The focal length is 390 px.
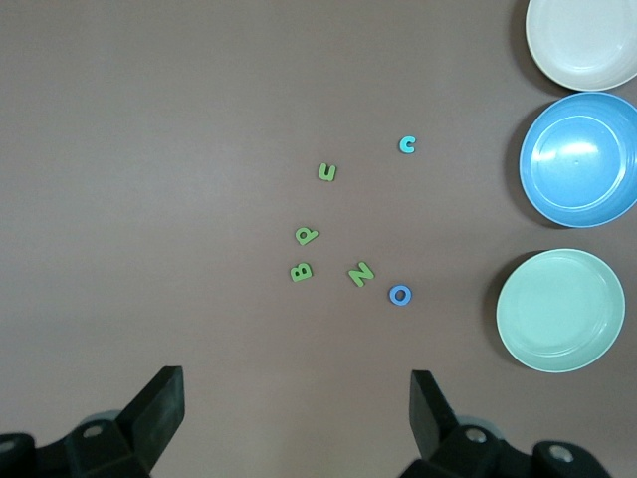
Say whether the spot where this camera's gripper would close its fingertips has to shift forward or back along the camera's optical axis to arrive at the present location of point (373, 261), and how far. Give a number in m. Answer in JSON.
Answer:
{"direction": "forward", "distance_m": 0.451}

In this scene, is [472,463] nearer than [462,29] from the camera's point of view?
Yes

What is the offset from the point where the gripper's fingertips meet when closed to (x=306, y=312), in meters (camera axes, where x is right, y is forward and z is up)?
(-0.015, 0.463, -0.049)

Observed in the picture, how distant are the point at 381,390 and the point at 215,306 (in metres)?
0.308

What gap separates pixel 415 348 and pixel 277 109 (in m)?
0.439

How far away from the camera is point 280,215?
609mm

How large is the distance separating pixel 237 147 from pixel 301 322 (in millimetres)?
295

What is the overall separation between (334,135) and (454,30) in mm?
236

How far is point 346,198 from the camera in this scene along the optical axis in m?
0.604

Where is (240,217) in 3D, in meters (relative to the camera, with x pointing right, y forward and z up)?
(-0.128, 0.611, 0.041)

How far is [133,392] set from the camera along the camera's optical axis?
64.9 cm

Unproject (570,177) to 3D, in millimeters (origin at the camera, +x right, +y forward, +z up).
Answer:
(382, 587, 101)

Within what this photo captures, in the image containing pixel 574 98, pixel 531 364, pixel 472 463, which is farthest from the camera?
pixel 531 364

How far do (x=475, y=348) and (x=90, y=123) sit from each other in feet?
2.331

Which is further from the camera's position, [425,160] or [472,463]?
[425,160]

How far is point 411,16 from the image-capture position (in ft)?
1.874

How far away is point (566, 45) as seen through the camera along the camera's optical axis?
564 millimetres

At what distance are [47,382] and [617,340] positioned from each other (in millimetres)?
952

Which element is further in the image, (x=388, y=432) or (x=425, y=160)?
(x=388, y=432)

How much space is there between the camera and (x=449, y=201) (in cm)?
60.2

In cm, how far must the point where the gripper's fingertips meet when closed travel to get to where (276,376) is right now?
50.7

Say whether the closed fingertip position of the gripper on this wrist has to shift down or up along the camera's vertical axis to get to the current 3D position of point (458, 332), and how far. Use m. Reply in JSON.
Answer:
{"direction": "down", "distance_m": 0.082}

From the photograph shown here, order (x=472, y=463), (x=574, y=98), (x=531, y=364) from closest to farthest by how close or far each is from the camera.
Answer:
1. (x=472, y=463)
2. (x=574, y=98)
3. (x=531, y=364)

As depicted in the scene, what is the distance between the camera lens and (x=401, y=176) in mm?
599

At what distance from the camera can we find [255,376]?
0.642 m

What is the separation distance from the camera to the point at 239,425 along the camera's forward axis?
653mm

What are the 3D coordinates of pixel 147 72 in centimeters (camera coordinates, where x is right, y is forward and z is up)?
(-26.6, 58.7, 26.2)
